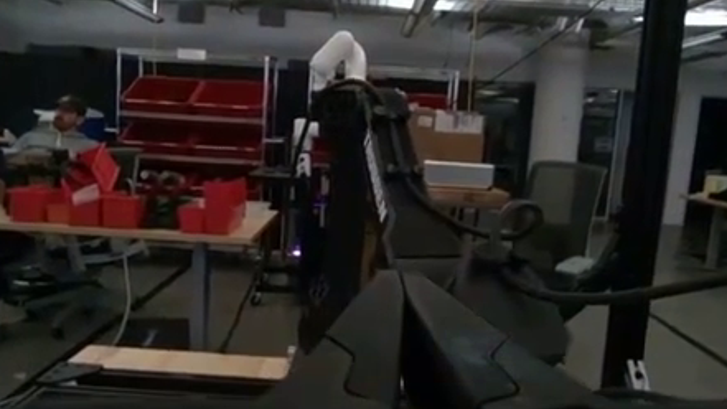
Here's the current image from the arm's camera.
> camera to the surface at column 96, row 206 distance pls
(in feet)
6.8ft
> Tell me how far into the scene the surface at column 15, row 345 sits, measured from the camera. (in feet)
8.9ft
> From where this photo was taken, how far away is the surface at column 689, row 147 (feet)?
17.2ft
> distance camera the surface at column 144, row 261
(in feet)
13.1ft
